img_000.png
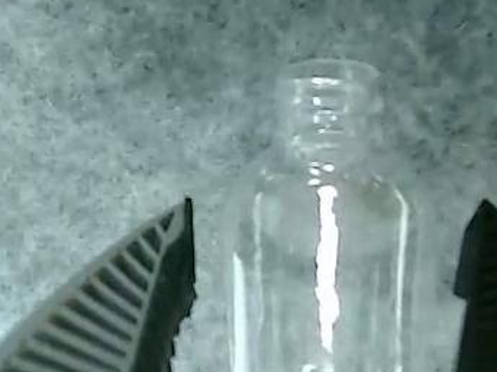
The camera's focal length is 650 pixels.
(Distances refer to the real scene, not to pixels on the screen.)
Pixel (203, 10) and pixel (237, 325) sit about 73 millimeters from each other.
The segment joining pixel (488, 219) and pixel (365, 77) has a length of 41 millimeters.
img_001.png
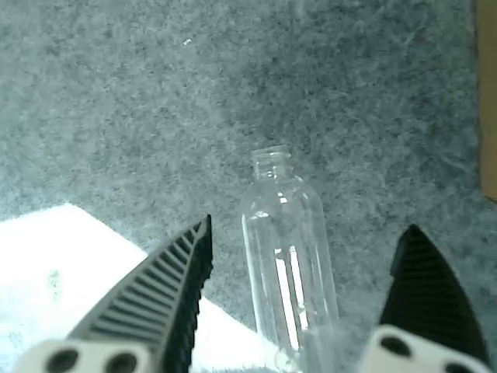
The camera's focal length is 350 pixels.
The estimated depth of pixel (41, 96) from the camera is 233 millimeters.
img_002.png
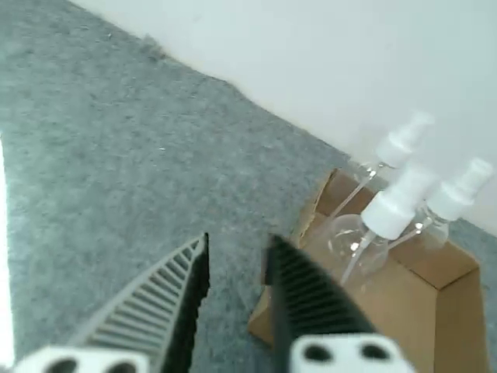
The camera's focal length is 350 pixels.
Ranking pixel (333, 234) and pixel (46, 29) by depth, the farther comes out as pixel (46, 29).
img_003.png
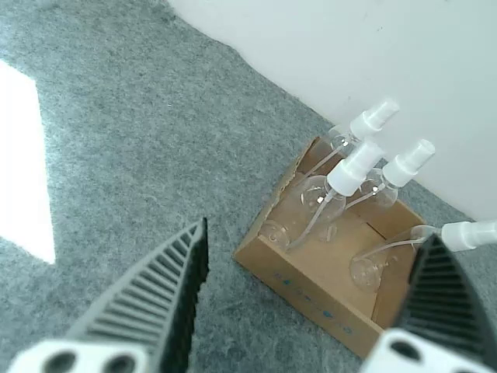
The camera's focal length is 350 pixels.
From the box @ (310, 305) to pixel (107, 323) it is 262 millimeters.
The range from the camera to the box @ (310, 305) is 317 millimeters.
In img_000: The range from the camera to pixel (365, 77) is 140 millimeters.
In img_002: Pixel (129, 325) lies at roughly 86 millimeters from the camera.
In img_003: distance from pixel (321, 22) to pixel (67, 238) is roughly 367 millimeters
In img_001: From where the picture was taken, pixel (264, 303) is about 214 millimeters away.
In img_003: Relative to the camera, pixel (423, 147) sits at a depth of 286 millimeters.
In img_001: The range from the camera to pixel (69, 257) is 242 millimeters.
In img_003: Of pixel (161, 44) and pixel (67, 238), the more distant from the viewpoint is pixel (161, 44).
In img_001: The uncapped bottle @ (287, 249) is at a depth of 207 millimeters.
